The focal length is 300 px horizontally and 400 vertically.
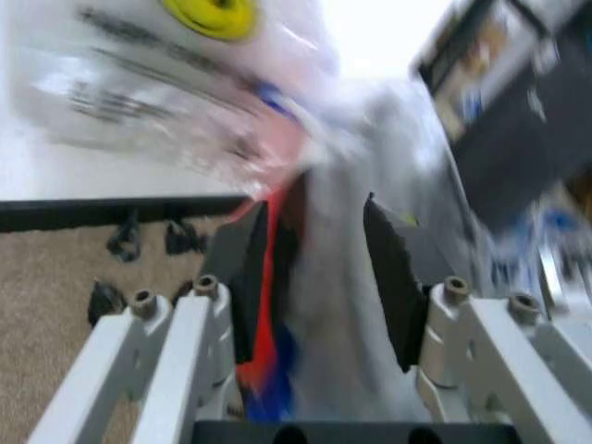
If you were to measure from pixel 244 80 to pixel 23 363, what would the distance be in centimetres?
39.9

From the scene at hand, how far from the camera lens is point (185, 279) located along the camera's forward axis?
0.56m

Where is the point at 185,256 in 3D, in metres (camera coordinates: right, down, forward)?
(-0.207, 0.049, 0.580)

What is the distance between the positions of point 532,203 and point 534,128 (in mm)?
129

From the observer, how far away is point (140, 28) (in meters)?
0.32

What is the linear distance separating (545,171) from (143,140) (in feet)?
2.48

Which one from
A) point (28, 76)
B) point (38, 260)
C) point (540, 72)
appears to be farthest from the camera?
point (540, 72)

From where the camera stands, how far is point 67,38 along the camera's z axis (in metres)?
0.30

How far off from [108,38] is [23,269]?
1.004 feet

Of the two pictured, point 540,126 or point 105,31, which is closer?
point 105,31

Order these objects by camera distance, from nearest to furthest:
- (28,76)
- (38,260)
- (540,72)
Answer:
1. (28,76)
2. (38,260)
3. (540,72)

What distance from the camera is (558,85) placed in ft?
1.91

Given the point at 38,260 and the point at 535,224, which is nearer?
the point at 38,260

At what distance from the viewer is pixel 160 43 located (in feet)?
1.11

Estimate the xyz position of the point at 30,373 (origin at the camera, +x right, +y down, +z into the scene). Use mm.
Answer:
(-339, 146, 387)

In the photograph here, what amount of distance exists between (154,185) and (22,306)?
222mm

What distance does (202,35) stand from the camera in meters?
0.35

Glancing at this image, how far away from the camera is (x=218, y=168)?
1.432ft

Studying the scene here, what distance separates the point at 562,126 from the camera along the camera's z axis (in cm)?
58.4

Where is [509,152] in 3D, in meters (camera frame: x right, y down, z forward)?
(0.475, -0.116, 0.647)

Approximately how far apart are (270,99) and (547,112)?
57.8 cm

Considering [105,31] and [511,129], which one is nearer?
[105,31]

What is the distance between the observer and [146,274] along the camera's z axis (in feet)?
1.72
